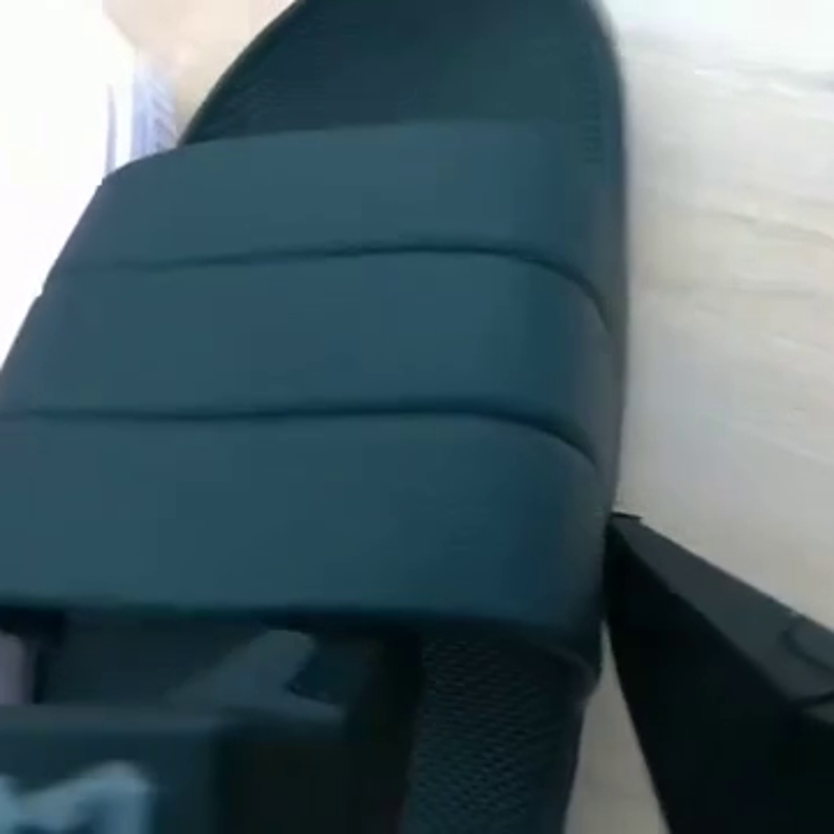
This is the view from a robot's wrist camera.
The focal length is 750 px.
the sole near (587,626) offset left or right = Right 7 millimeters
